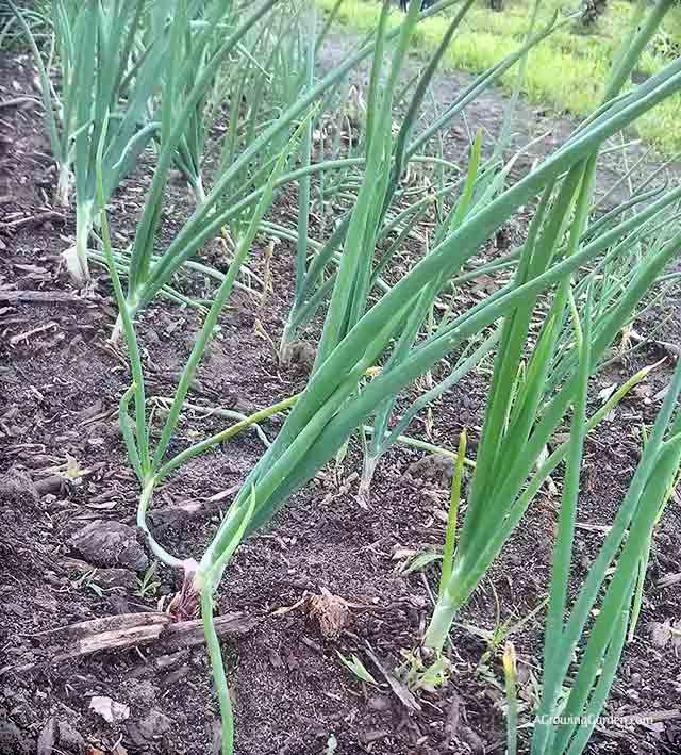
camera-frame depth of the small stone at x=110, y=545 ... 84 centimeters
